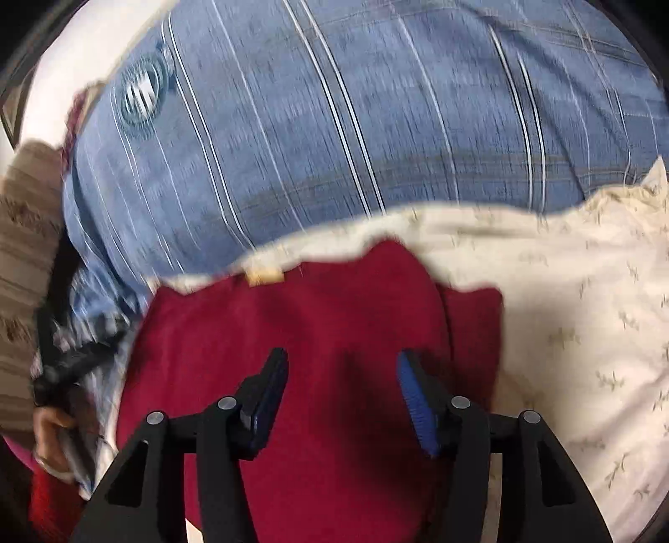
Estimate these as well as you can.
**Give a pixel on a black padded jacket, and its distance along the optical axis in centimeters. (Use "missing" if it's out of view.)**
missing

**Point to a red garment. (Use "missing" if it's out of view.)**
[326, 318]

**Compared with pixel [370, 299], is pixel [448, 354] farther from the camera? Return a boolean.**
False

**Report the point-to-point distance between pixel [455, 224] and pixel [325, 348].**
15.3 cm.

